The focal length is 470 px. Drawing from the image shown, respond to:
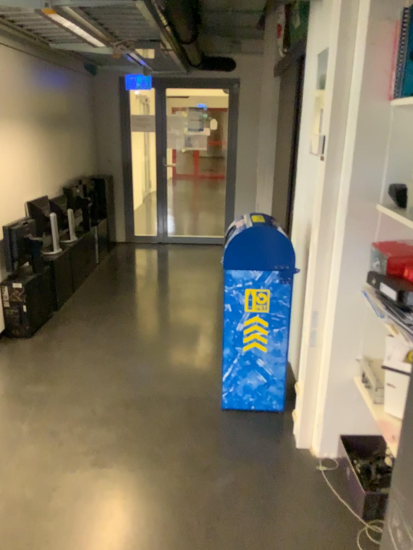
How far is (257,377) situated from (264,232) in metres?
0.82

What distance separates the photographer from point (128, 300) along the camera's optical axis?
4.35m

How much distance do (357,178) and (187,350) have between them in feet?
6.27

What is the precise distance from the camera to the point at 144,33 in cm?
300

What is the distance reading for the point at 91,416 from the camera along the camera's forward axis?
2629 mm

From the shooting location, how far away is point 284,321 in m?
2.54

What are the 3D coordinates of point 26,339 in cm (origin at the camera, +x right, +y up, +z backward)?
(-136, -48, -356)

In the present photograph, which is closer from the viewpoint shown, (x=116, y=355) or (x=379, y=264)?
(x=379, y=264)

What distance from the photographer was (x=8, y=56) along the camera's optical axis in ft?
11.1

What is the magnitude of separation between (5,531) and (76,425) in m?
0.71

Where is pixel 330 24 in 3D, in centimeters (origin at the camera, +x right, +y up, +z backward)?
(61, 124, -234)

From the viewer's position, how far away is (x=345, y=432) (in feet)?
7.49

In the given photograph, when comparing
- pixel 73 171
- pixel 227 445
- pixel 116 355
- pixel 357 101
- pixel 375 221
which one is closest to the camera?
pixel 357 101

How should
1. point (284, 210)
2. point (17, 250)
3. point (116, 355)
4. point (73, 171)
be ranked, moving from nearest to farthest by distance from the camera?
point (116, 355) → point (17, 250) → point (284, 210) → point (73, 171)

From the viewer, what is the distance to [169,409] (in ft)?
8.90

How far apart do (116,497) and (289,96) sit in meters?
3.34

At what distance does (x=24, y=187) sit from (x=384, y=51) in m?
2.94

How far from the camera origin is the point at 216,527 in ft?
6.33

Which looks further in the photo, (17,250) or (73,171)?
(73,171)

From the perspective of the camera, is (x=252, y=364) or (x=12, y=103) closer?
(x=252, y=364)

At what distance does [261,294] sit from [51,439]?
1.32 m

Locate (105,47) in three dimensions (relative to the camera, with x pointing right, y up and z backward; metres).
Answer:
(-0.72, 1.62, -3.36)

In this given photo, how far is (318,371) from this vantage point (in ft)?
7.41
